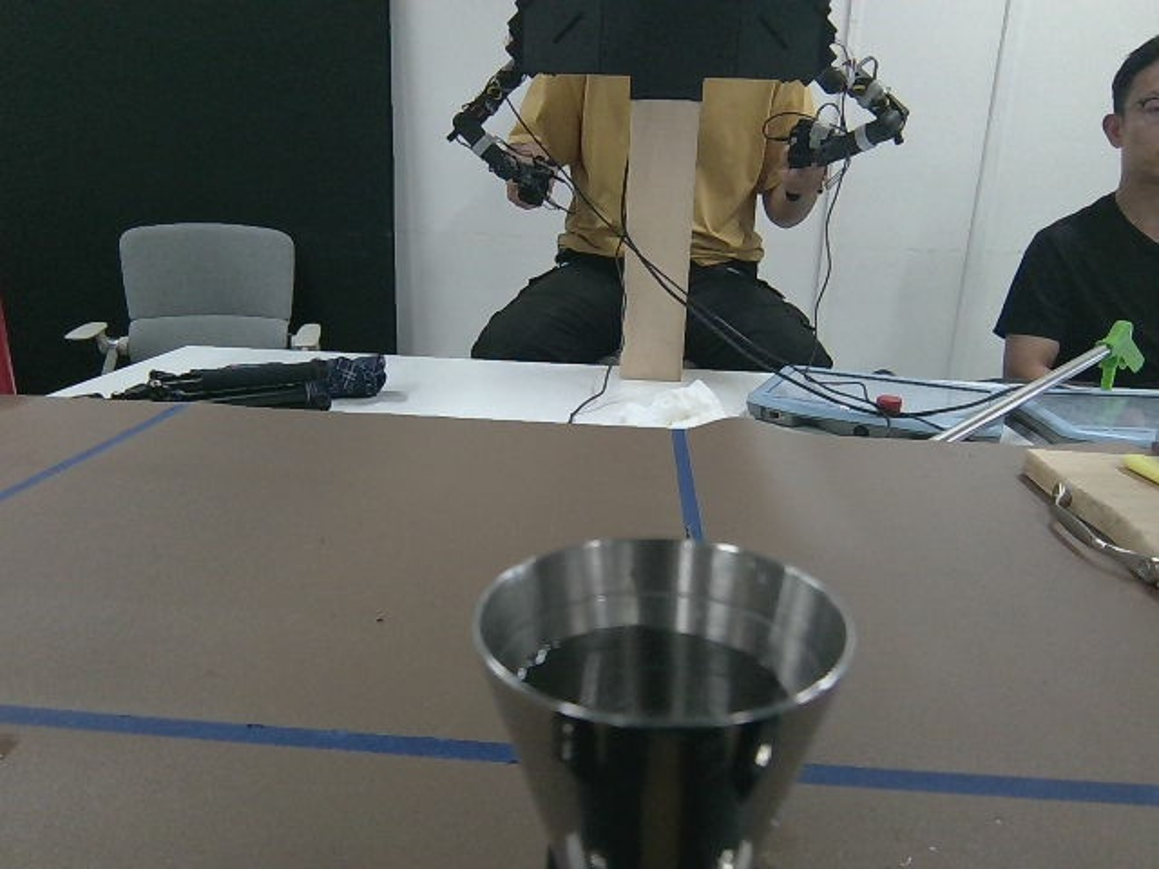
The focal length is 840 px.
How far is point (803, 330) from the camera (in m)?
1.434
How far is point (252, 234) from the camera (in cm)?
222.4
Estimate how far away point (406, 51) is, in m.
2.304
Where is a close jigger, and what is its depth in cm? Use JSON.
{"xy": [665, 674], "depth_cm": 20.4}
